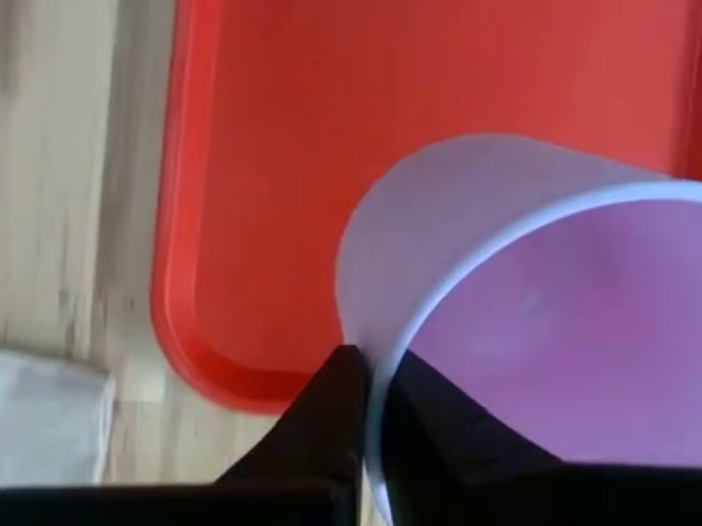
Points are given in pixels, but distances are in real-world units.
What distance is there between the spot at pixel x=373, y=419 and the spot at pixel x=236, y=2? Roughly is fine. Spell it out. -> twenty-nine centimetres
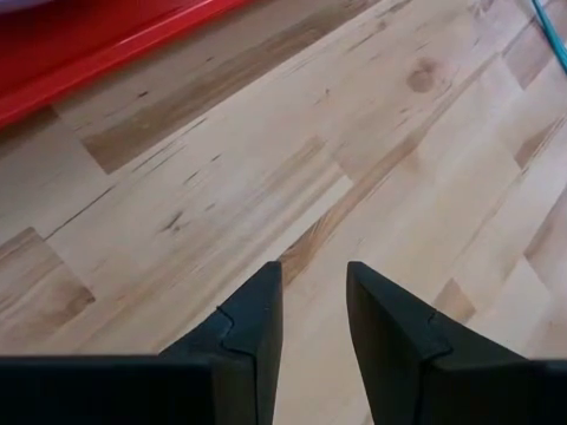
What distance is there between the spot at pixel x=359, y=309 and the spot at pixel x=43, y=141? Roughly is fine. Spell it out. -> seventeen centimetres
